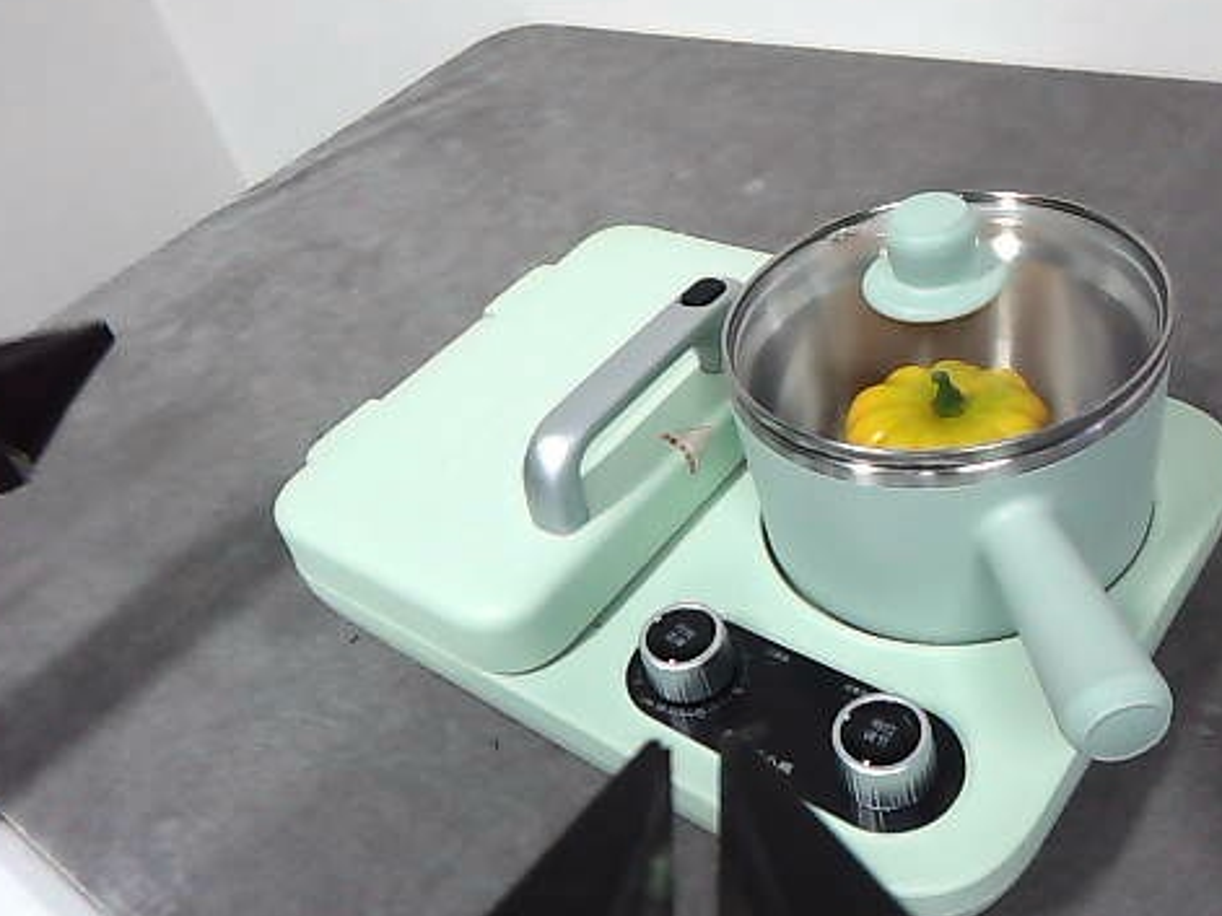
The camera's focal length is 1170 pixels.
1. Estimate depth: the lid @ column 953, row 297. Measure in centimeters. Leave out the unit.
39.2
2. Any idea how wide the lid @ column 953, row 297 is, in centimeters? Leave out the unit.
10.0
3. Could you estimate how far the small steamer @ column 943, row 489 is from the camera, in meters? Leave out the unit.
0.373
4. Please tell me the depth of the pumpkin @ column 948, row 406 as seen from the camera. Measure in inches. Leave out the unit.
16.6
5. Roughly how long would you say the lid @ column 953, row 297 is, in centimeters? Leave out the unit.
15.2
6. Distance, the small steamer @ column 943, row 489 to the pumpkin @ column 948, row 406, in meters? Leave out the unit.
0.059
